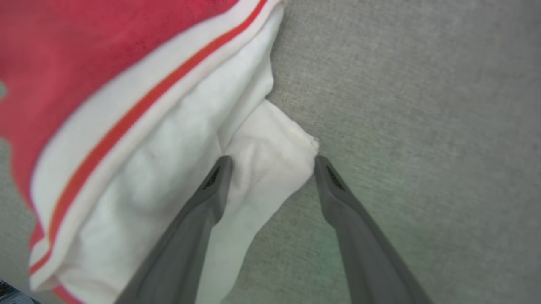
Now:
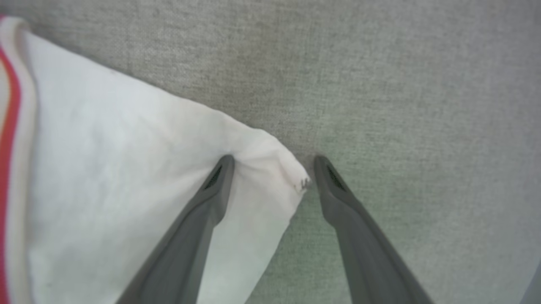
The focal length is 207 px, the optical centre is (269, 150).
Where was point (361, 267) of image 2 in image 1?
on the gripper
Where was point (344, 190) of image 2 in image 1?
on the gripper
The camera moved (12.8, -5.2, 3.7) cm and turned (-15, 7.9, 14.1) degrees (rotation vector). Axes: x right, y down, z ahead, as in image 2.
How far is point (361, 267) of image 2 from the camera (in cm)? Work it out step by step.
Same point in image 1: it moves with the camera, so can't triangulate
Depth ≈ 6.2 cm
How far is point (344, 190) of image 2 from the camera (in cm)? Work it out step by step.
Same point in image 1: it moves with the camera, so can't triangulate
Depth ≈ 8.4 cm
